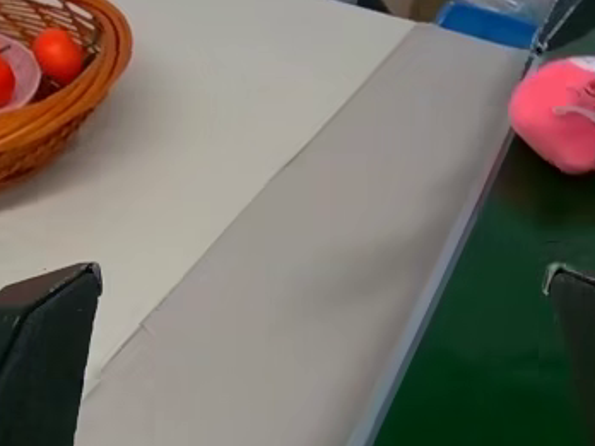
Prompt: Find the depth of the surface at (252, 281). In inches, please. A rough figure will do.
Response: 15

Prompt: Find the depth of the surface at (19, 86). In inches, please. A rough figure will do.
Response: 17

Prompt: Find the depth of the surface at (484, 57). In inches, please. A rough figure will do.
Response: 25

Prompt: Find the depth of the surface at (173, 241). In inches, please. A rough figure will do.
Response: 16

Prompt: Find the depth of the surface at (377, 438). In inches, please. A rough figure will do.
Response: 10

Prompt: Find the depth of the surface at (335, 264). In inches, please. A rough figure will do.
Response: 16

